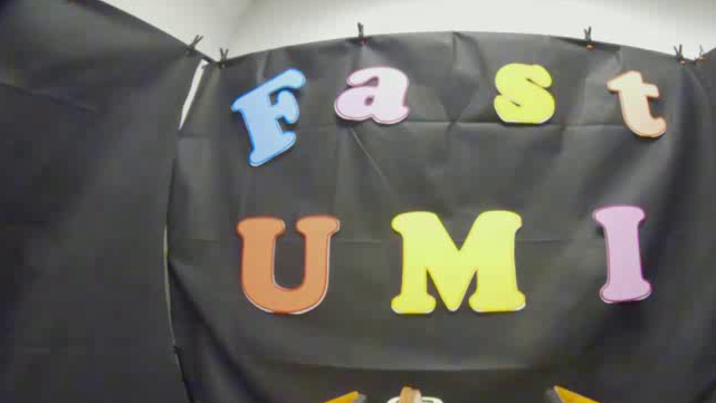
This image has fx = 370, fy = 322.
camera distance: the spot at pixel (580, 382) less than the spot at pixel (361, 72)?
Yes.
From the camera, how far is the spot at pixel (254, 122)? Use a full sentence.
The range from the camera to the spot at pixel (254, 122) is 49 in.
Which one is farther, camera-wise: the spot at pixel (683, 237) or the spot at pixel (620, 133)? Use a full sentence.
Comparing the spot at pixel (620, 133) and the spot at pixel (683, 237), the more distant object is the spot at pixel (620, 133).
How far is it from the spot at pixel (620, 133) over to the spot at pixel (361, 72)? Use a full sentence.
As the crow flies, the spot at pixel (620, 133) to the spot at pixel (361, 72) is 34 in.
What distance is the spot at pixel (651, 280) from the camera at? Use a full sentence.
Along the camera's viewing axis, the spot at pixel (651, 280) is 29 in out.
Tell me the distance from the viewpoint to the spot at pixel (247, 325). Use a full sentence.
The camera sees the spot at pixel (247, 325) at a depth of 39 in.
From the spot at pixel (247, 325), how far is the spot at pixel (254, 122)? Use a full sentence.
The spot at pixel (247, 325) and the spot at pixel (254, 122) are 30 in apart.
